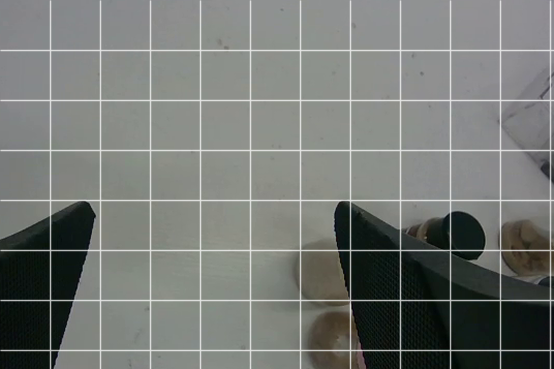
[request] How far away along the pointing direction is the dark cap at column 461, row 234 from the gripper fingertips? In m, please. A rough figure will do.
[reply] approx. 0.09 m
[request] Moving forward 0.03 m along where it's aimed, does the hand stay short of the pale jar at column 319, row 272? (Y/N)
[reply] Y
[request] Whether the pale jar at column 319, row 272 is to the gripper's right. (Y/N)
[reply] Y
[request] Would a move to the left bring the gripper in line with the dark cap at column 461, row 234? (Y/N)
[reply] N
